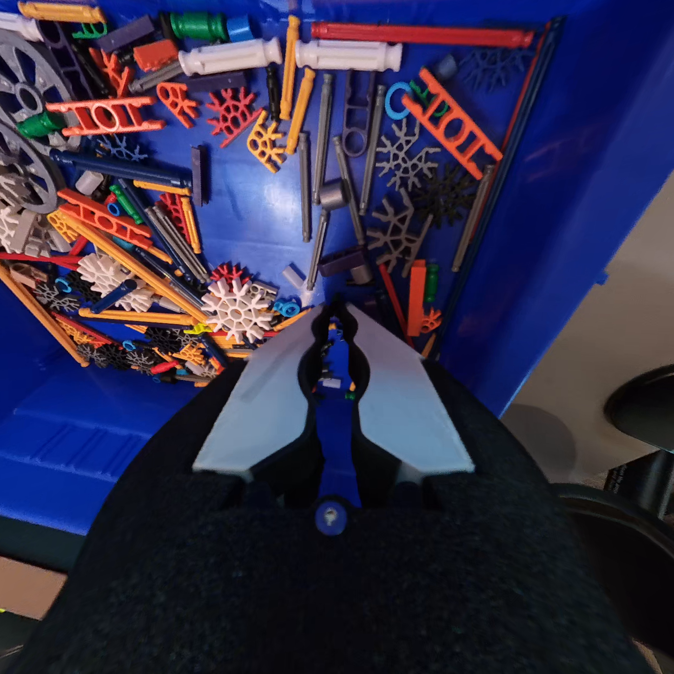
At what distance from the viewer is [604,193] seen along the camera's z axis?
63 mm

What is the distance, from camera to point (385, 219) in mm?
117

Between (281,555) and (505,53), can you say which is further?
(505,53)

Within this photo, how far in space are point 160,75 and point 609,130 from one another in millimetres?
134

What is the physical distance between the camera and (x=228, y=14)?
0.09 meters

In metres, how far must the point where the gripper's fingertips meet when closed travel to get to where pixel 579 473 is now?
0.22

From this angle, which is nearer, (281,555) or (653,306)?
(281,555)

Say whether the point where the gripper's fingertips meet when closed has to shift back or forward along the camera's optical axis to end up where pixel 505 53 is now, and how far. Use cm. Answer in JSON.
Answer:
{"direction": "back", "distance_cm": 6.7}

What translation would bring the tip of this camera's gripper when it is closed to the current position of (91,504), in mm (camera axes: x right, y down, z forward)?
(-132, 106, 0)

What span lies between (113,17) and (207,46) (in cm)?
3.2

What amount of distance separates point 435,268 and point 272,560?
11.7 cm

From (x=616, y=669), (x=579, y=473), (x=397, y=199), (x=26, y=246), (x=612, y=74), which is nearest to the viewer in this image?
(x=616, y=669)

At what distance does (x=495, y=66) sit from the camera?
0.09 m

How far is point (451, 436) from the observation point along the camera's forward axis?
7.0 cm

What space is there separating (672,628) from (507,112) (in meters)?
0.22

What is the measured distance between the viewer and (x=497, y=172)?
0.10 metres

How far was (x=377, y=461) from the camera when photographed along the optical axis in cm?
6.9

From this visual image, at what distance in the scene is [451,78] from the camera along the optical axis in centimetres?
9.0

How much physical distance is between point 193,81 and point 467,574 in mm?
152

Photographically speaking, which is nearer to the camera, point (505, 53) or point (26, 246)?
point (505, 53)

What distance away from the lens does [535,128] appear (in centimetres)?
8.7

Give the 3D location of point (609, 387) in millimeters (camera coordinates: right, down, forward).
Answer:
(152, 28, 157)

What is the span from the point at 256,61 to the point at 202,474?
0.403 feet

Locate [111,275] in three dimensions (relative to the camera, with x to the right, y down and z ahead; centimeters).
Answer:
(-11.9, -3.2, 14.9)

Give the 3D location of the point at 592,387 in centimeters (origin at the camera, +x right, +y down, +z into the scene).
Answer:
(14.4, 2.8, 16.0)

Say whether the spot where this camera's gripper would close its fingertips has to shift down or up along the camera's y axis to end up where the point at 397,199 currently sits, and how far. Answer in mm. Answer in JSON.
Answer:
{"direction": "up", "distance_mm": 41}

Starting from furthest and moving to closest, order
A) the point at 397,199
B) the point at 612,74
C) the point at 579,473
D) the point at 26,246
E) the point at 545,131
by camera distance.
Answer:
the point at 579,473, the point at 26,246, the point at 397,199, the point at 545,131, the point at 612,74
